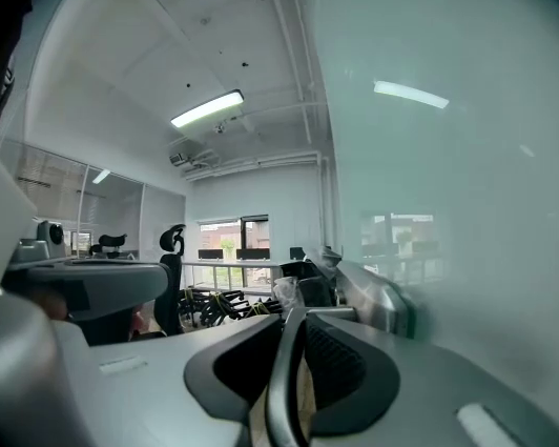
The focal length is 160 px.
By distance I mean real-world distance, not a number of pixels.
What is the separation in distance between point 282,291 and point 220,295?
112.9 cm

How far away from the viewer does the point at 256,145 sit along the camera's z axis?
3.849m

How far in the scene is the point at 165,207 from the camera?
353.0cm

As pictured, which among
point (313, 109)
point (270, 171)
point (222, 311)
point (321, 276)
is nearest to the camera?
point (321, 276)

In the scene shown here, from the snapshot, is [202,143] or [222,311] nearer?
[222,311]

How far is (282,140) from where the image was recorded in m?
3.667

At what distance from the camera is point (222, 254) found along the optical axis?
3786 millimetres

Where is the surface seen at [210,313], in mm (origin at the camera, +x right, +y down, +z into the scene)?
(-1008, 1264, 1998)

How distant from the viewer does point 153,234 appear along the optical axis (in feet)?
10.392

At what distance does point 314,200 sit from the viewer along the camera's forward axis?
337.8 cm

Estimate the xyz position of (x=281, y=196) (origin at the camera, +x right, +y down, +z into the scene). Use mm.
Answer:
(31, -626, 3626)

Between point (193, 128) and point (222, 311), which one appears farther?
point (193, 128)

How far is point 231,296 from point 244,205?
228.5 cm

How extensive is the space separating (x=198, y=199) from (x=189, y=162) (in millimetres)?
1026

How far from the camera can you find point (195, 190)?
434.9cm

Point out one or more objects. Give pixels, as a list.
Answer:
- handle plate [379, 296]
- lever [283, 392]

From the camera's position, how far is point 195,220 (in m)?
4.291

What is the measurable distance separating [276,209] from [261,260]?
3.933ft
